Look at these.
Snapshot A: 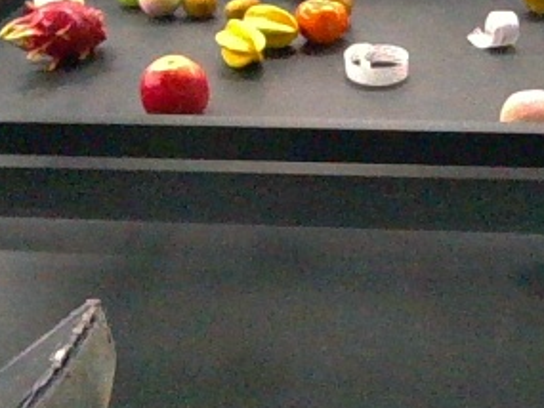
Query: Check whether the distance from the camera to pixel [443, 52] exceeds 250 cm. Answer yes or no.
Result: no
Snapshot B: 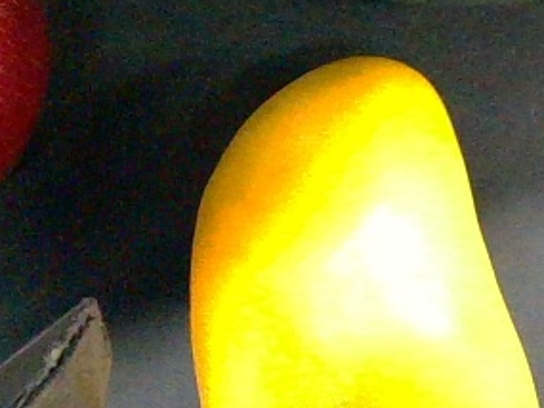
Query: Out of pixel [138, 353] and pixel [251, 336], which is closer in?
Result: pixel [251, 336]
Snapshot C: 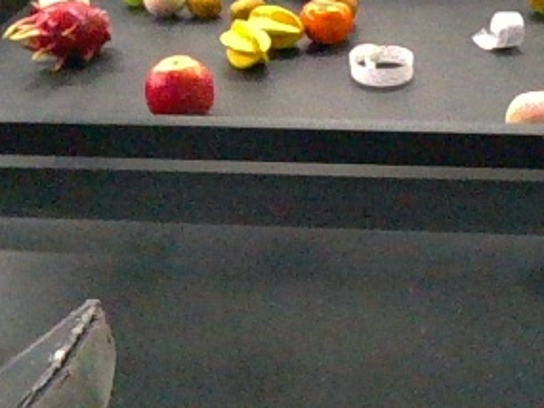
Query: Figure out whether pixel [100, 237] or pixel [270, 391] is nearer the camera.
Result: pixel [270, 391]
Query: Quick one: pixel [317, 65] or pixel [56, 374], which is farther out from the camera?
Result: pixel [317, 65]
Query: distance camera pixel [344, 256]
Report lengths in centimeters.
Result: 78.6 cm
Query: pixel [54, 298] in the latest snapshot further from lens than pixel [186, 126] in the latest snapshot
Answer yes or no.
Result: no
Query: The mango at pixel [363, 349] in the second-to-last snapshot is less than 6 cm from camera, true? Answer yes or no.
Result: no
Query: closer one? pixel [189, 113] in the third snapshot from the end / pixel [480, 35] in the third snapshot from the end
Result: pixel [189, 113] in the third snapshot from the end
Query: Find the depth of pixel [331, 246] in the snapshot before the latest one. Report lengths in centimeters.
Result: 12.6 cm
